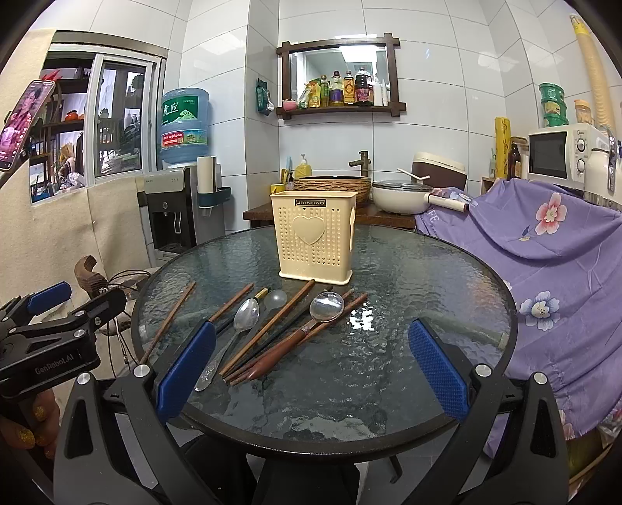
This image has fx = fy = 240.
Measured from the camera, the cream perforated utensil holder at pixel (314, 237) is 15.9 in away.
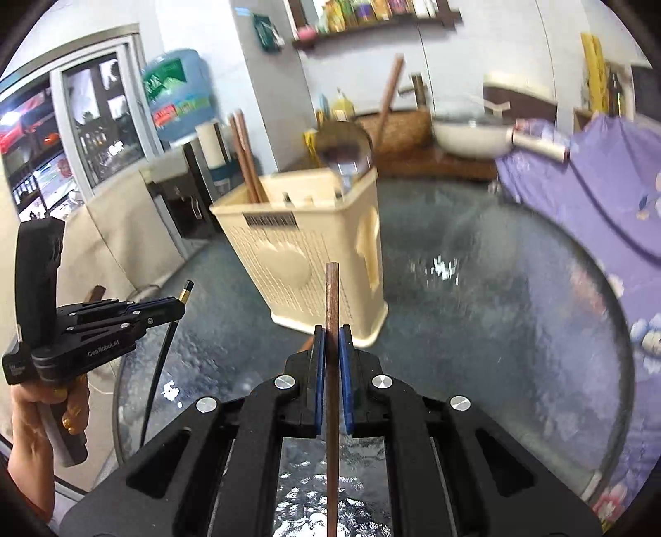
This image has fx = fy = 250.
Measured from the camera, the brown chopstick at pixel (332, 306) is 4.7 in away.
